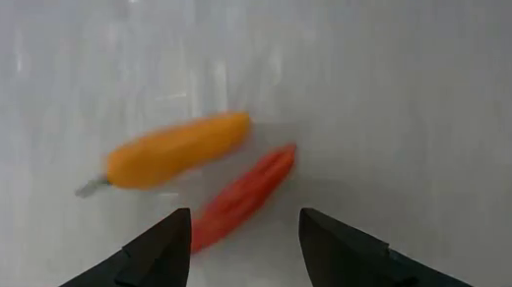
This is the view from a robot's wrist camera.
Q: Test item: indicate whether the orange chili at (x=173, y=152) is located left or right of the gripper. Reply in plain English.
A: The orange chili at (x=173, y=152)? left.
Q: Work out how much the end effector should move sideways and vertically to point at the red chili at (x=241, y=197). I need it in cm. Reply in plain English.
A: 0.2 cm left and 0.7 cm up to line up with the red chili at (x=241, y=197).
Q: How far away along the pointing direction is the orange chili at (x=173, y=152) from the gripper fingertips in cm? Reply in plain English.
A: Still 1.4 cm.
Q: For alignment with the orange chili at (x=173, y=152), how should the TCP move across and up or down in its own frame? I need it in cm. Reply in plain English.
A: The in-plane displacement from the gripper axis to the orange chili at (x=173, y=152) amounts to 2.7 cm left and 2.2 cm up.
